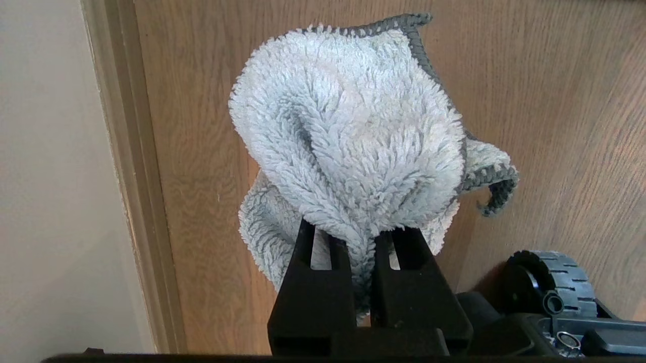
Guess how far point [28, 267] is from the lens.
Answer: 30.9 cm
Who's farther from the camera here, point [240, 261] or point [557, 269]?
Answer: point [240, 261]
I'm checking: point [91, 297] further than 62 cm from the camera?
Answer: no
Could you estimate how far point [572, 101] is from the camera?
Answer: 44.9 cm
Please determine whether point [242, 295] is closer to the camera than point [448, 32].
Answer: no
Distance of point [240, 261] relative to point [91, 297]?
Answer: 22.1 cm
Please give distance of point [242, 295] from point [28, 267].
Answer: 34.5 cm
